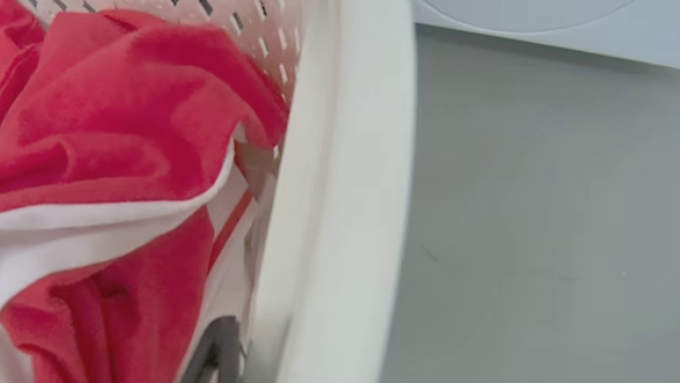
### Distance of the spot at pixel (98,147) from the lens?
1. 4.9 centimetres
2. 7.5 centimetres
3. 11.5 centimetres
3.

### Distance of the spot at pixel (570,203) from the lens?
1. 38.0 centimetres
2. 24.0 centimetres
2.

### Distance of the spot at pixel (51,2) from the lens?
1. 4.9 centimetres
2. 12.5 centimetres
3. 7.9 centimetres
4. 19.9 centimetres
4.

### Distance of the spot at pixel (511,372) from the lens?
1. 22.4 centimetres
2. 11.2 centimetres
1.

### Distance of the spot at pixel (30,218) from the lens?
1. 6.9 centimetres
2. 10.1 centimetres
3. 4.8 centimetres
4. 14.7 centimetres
2.

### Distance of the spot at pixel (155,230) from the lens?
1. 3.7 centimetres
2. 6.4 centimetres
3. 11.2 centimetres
3.

